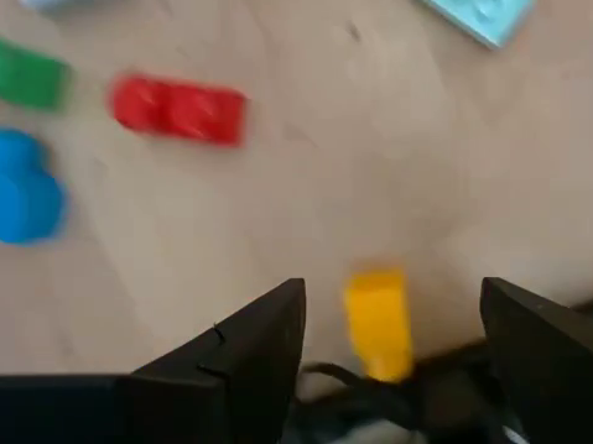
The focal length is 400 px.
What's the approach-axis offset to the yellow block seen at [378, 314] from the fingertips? Roughly 8.7 cm.
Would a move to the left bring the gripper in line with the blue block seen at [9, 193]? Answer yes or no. Yes
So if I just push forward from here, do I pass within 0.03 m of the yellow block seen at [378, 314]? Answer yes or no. No
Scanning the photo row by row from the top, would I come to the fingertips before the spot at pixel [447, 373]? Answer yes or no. Yes.
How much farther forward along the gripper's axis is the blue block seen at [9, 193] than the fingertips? The blue block seen at [9, 193]: 12.3 cm.
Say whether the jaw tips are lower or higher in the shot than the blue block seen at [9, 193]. In the shot, the jaw tips appear lower than the blue block seen at [9, 193].
